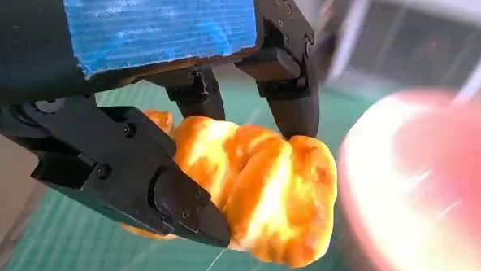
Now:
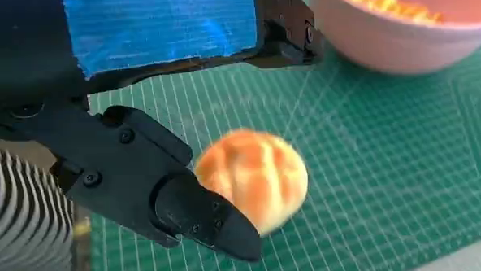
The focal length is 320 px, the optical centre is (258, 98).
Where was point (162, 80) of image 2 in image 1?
[118, 250]
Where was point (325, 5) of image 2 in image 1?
[348, 231]
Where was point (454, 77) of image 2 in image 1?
out of view
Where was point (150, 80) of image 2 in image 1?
[104, 244]
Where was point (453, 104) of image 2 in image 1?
out of view
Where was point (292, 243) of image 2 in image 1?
out of view
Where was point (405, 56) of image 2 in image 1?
out of view
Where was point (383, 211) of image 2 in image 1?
out of view
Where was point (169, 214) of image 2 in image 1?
on the gripper
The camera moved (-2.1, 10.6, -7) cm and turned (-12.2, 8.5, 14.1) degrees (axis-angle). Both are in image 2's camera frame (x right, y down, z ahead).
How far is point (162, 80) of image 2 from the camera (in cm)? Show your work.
In image 1: (118, 250)
Lens distortion: small
With the camera's turn undone = (118, 250) rotated by (12.2, -8.5, -14.1) degrees = (107, 214)
Disparity in y = 214 - 80 = 134 px
Pixels from centre = 214 - 98 = 116 px
Depth = (focal length · move down - pixels from centre · move ahead) / disparity = (320 · 10.6 - 116 · (-7)) / 134 = (3392 - (-812)) / 134 = 4204 / 134 = 31.4 cm
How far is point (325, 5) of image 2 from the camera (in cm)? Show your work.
In image 1: (348, 231)
Lens distortion: small
With the camera's turn undone = (348, 231) rotated by (12.2, -8.5, -14.1) degrees = (314, 136)
Disparity in y = 136 - 5 = 131 px
Pixels from centre = 136 - 98 = 38 px
Depth = (focal length · move down - pixels from centre · move ahead) / disparity = (320 · 10.6 - 38 · (-7)) / 131 = (3392 - (-266)) / 131 = 3658 / 131 = 27.9 cm
